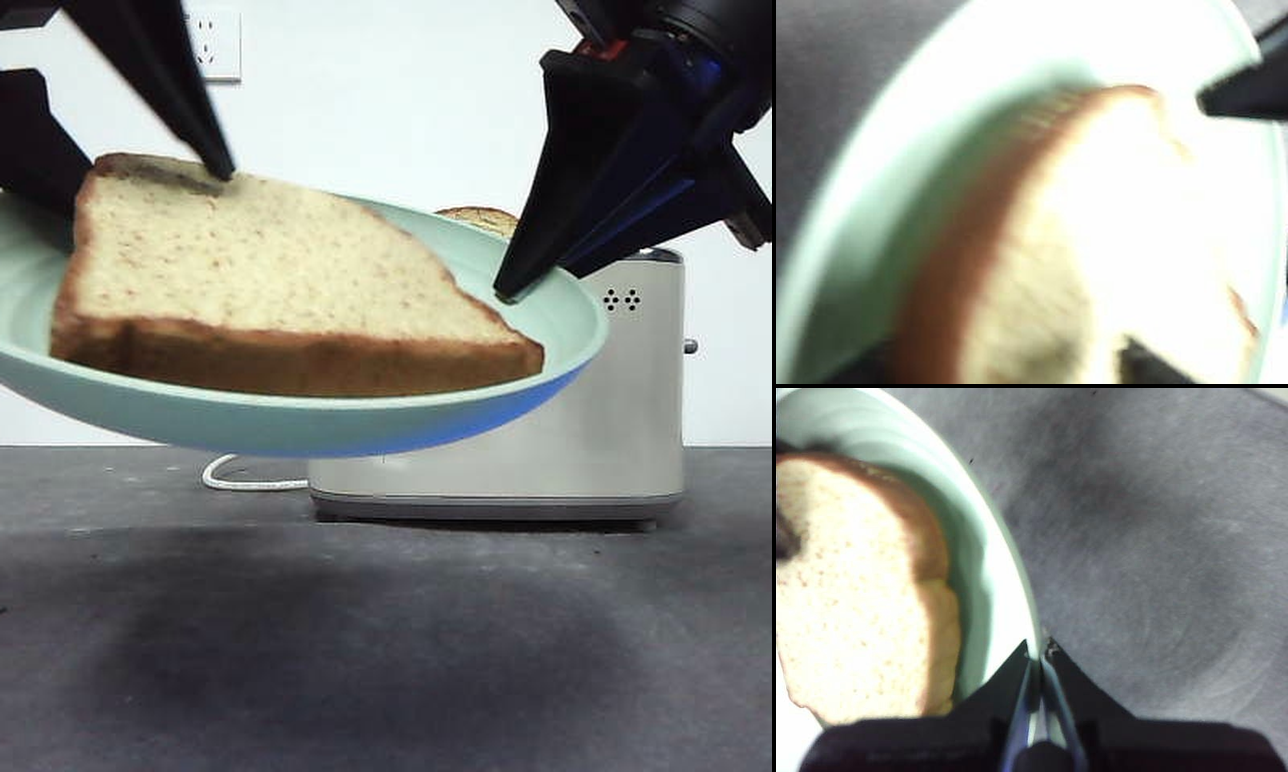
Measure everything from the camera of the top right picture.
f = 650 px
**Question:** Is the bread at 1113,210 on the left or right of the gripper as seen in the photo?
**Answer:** right

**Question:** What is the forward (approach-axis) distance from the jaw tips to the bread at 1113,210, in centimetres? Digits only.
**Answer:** 0.8

